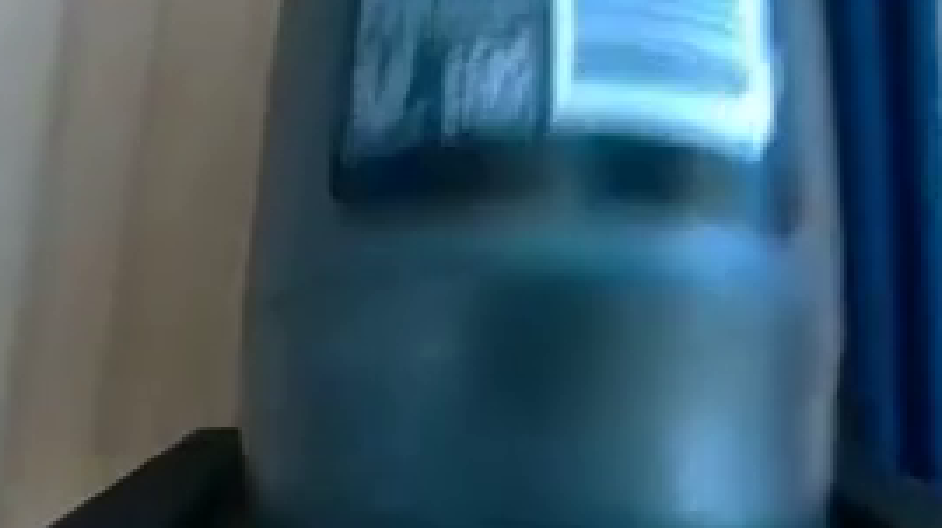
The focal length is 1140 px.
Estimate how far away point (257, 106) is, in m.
0.106
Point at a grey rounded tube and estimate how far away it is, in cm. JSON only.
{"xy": [541, 267], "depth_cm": 7.3}
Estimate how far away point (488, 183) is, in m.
0.075
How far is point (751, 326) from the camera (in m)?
0.076
